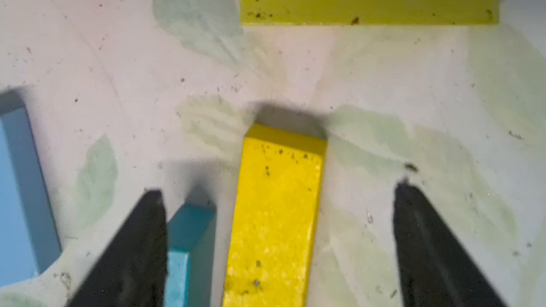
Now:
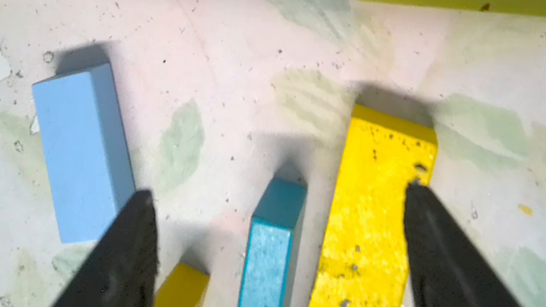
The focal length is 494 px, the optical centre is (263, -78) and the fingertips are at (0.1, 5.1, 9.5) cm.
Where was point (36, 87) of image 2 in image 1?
out of view
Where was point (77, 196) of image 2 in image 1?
out of view
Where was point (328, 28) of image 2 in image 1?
[225, 53]
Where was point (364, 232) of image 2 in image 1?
[263, 247]
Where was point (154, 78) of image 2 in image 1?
[67, 117]
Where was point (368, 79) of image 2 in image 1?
[264, 98]
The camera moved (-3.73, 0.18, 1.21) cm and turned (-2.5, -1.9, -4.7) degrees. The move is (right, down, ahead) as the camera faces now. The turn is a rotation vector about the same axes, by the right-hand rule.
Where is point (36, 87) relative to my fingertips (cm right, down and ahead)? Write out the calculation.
Match in image 1: out of view, so can't triangulate
Depth by eye ≈ 20.1 cm
Right of the camera ≈ -9.3 cm
Down from the camera ≈ 6.3 cm
Offset = (right, down, depth) − fingertips = (-9.3, 6.3, 20.1) − (0.1, 5.1, 9.5) = (-9.4, 1.2, 10.6) cm
Would closing now pinch that exact spot? no
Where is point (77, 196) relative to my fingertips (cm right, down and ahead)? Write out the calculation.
Match in image 1: out of view, so can't triangulate
Depth by eye ≈ 19.6 cm
Right of the camera ≈ -7.4 cm
Down from the camera ≈ 10.2 cm
Offset = (right, down, depth) − fingertips = (-7.4, 10.2, 19.6) − (0.1, 5.1, 9.5) = (-7.5, 5.1, 10.1) cm
Would closing now pinch that exact spot? no
